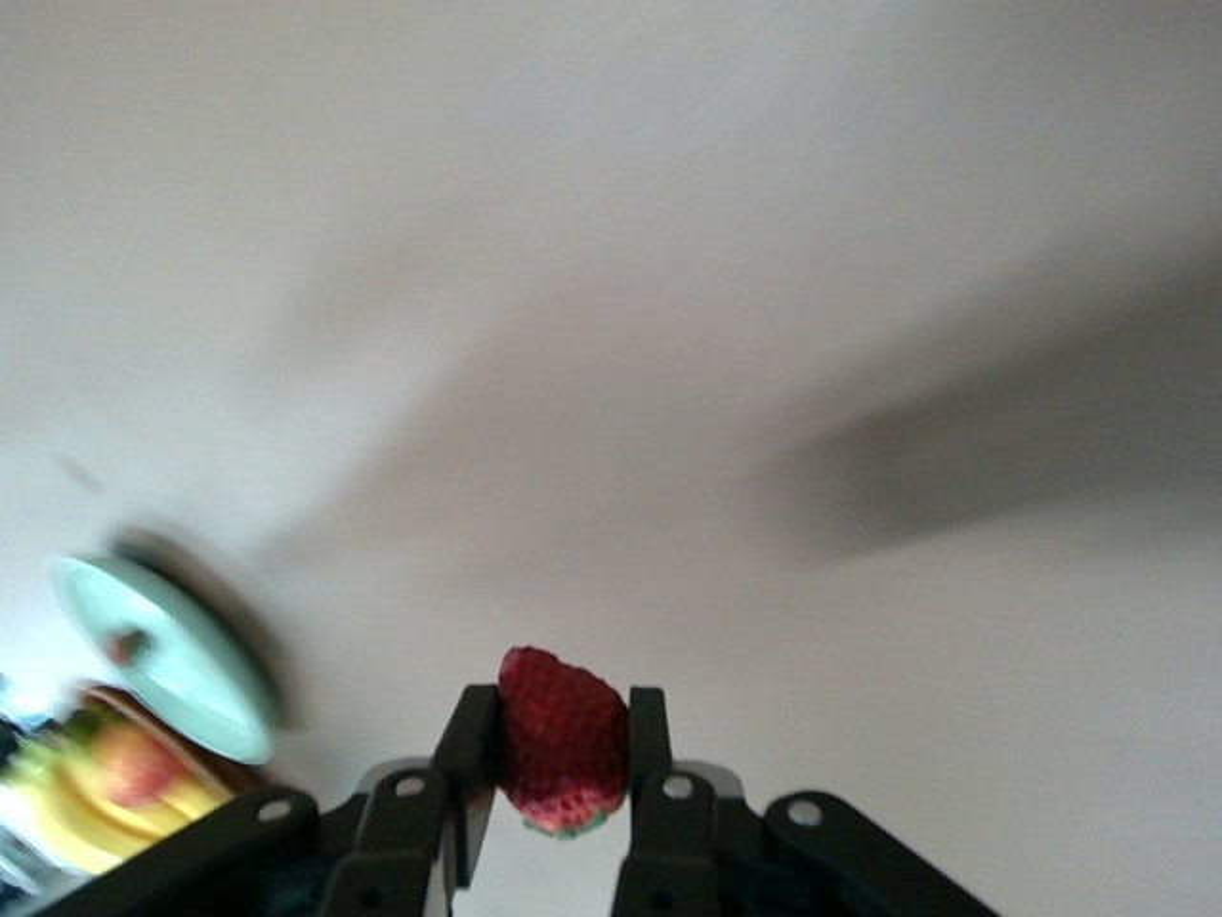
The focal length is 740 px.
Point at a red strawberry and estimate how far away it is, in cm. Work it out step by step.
Position in the image: (564, 742)
Endpoints: (563, 661), (563, 835)
Apparent size = 835 - 661 = 174 px
Actual size: about 3.3 cm
Depth = focal length * actual size / apparent size = 740 * 3.3 / 174 = 14.0 cm
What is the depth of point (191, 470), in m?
0.400
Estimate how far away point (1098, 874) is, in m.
0.253
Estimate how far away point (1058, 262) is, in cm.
16.0
